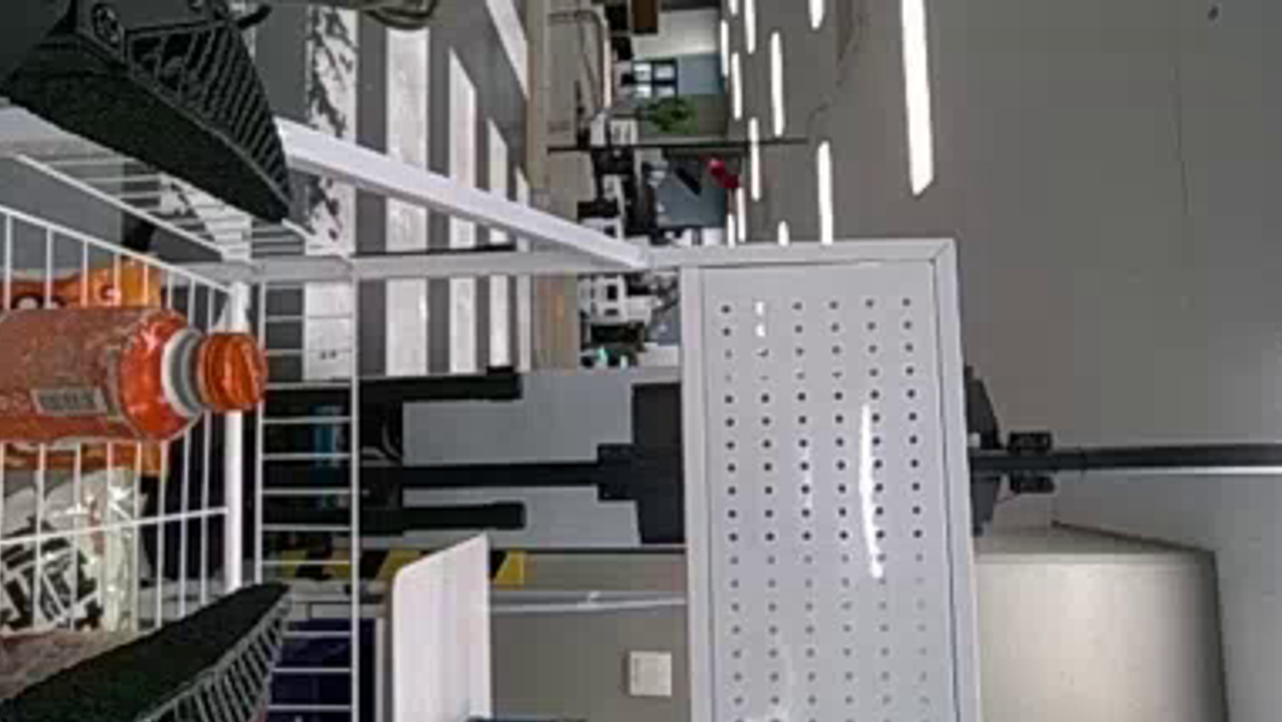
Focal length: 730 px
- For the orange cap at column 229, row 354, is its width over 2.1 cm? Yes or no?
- yes
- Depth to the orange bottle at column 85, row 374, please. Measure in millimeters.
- 319 mm
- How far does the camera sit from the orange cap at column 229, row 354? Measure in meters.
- 0.332 m
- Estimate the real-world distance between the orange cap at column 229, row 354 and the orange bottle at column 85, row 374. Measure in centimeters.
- 6.0 cm
